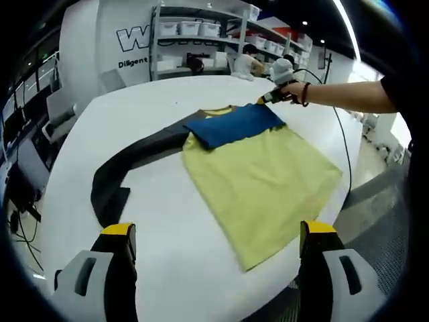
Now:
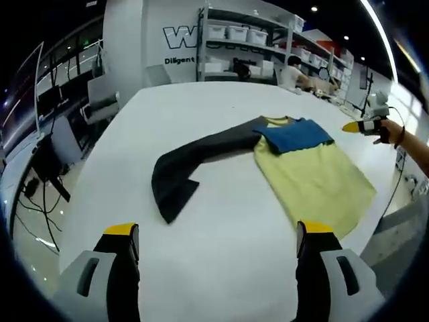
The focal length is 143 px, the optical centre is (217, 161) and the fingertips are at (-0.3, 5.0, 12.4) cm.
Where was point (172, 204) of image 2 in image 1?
[112, 214]
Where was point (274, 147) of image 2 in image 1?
[204, 143]
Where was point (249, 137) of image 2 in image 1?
[179, 134]
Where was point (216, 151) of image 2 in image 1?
[143, 155]
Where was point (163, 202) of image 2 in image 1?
[104, 214]
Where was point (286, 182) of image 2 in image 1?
[218, 179]
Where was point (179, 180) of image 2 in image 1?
[112, 189]
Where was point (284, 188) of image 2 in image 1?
[214, 187]
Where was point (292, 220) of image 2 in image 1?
[221, 222]
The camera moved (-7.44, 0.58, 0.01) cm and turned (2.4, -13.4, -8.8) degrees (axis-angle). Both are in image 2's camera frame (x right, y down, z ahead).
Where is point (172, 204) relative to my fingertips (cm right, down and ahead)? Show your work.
Match in image 1: (112, 214)
Lens distortion: too large to triangulate
Estimated depth: about 19.3 cm
Right of the camera: about -6.6 cm
Down from the camera: about 6.4 cm
From the fingertips = (right, down, depth) - fingertips = (-6.6, 6.4, 19.3) - (-0.3, 5.0, 12.4) = (-6.3, 1.4, 6.9) cm
Between the fingers? no
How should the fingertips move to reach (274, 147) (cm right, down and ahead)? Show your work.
Match in image 1: (204, 143)
Lens distortion: too large to triangulate
Estimated depth: about 30.3 cm
Right of the camera: about 12.9 cm
Down from the camera: about -3.0 cm
From the fingertips = (right, down, depth) - fingertips = (12.9, -3.0, 30.3) - (-0.3, 5.0, 12.4) = (13.2, -8.0, 17.9) cm
Between the fingers? no
